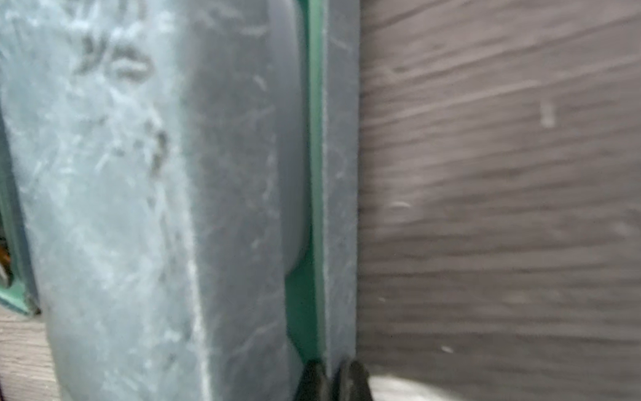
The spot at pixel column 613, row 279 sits 72 mm from the camera.
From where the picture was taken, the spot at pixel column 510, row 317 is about 85 mm away.
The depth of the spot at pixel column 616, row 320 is 74 mm.
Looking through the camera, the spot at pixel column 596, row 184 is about 68 mm away.
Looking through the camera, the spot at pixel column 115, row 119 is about 66 mm away.
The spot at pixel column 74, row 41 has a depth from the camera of 68 mm.
